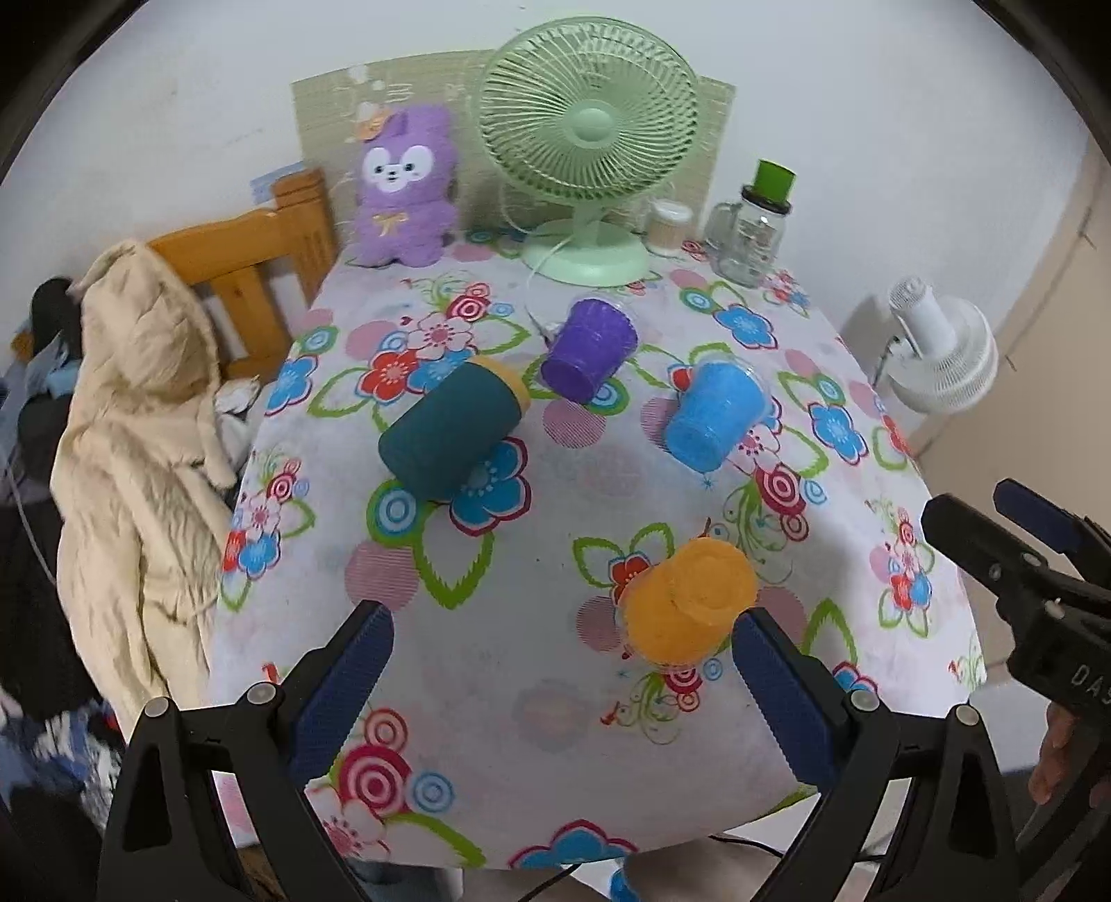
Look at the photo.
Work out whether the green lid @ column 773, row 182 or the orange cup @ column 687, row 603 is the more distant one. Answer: green lid
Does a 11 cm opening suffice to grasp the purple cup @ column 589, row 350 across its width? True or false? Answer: True.
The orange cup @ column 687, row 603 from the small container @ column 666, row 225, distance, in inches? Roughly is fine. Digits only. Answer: 20
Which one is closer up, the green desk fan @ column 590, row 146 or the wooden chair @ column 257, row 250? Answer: green desk fan
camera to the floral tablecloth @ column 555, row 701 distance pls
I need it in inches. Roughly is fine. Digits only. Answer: 10
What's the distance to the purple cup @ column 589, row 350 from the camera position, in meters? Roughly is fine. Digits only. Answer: 0.33
